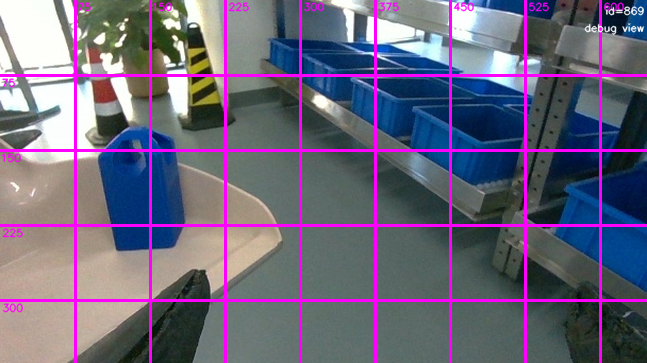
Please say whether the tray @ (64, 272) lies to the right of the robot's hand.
No
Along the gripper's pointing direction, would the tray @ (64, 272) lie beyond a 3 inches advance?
Yes
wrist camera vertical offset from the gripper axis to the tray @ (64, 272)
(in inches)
Down 6 inches
